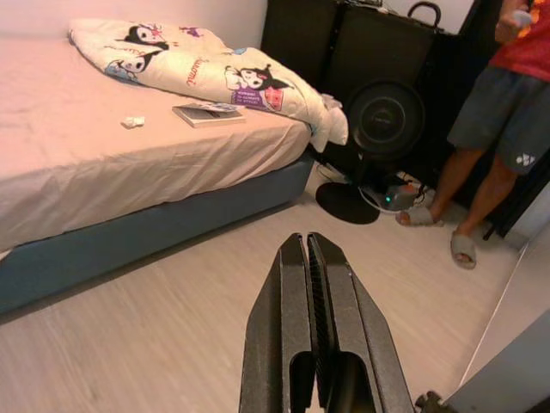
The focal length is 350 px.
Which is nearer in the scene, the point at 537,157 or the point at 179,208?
the point at 179,208

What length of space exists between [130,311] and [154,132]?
1.664 ft

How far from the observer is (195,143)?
3.285 feet

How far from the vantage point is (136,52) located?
4.256 ft

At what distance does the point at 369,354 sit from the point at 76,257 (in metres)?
1.005

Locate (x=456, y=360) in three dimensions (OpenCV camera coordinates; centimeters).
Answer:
(57.1, 49.6, 109.6)

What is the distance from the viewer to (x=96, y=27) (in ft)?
4.465

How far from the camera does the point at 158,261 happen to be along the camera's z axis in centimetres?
115.3

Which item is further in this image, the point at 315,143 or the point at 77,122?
the point at 315,143

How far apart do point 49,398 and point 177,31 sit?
1.429m

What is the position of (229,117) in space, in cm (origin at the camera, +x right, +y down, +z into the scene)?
(-14.6, -27.7, 113.8)

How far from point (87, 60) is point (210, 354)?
1117mm

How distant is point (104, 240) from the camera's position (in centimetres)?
94.2

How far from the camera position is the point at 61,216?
0.824 meters

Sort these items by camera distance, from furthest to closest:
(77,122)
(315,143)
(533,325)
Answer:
(315,143) > (77,122) > (533,325)

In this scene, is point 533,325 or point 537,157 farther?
point 537,157

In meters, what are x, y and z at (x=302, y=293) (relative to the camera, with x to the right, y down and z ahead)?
(0.006, 0.021, 0.080)

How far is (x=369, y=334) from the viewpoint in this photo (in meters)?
0.073

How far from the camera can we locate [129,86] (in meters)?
1.195

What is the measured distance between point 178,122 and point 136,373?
693 millimetres

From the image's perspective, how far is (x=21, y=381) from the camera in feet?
2.622

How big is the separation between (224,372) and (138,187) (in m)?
0.533

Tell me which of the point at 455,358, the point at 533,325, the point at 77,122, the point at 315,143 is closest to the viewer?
the point at 533,325
